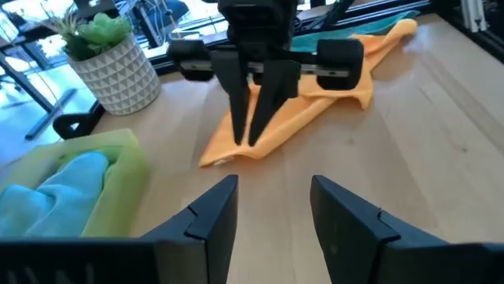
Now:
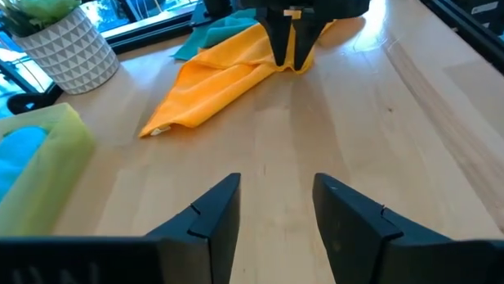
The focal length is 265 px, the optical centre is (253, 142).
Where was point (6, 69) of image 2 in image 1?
[20, 79]
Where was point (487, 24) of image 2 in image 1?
out of view
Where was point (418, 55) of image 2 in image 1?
[480, 94]
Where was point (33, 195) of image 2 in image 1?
[105, 225]
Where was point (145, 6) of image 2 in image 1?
[162, 24]
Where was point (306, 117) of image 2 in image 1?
[375, 153]
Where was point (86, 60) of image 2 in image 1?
[134, 83]
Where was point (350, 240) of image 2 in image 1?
on the gripper
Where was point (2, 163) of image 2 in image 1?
[71, 190]
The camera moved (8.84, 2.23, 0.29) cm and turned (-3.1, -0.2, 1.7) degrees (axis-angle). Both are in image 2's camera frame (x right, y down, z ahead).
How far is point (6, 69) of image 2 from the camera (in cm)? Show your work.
In image 1: (20, 79)
Lens distortion: small
With the camera's turn undone = (20, 79) rotated by (3.1, 0.2, -1.7) degrees = (16, 71)
Disparity in x = 16 - 6 = 10 px
Pixels from centre = 16 - 253 = -237 px
Depth = (focal length × move right - pixels from centre × move ahead) / disparity = (265 × 8.84 - (-237) × 0.29) / 10 = (2342.6 - (-68.73)) / 10 = 2411.33 / 10 = 241.1 cm
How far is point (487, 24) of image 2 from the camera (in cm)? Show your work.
In image 1: out of view, so can't triangulate
Depth ≈ 55.4 cm
